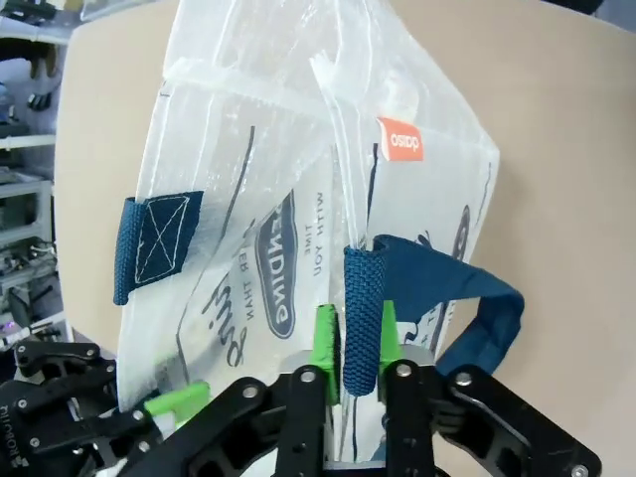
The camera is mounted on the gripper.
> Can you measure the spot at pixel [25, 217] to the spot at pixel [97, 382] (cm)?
Straight-line distance, the spot at pixel [25, 217] to the spot at pixel [97, 382]: 227.1 centimeters.
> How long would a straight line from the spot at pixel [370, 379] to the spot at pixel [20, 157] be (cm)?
From the spot at pixel [370, 379] to the spot at pixel [20, 157] it is 308.3 centimeters.
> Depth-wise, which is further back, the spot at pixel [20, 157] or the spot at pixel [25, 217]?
Comparing the spot at pixel [20, 157] with the spot at pixel [25, 217], the object at greater depth is the spot at pixel [20, 157].
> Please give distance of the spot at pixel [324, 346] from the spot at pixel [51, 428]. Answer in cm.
The estimated distance from the spot at pixel [51, 428] to the spot at pixel [324, 346] is 14.1 centimeters.
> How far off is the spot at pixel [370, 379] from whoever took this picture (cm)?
The depth of the spot at pixel [370, 379] is 11.9 centimeters.
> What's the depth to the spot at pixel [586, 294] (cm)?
Along the camera's viewing axis, the spot at pixel [586, 294] is 31.1 centimeters out.
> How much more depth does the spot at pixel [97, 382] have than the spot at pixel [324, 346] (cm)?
From the camera, the spot at pixel [97, 382] is more distant than the spot at pixel [324, 346] by 4.2 centimeters.
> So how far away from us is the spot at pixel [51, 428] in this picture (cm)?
The scene depth at the spot at pixel [51, 428] is 12.1 centimeters.
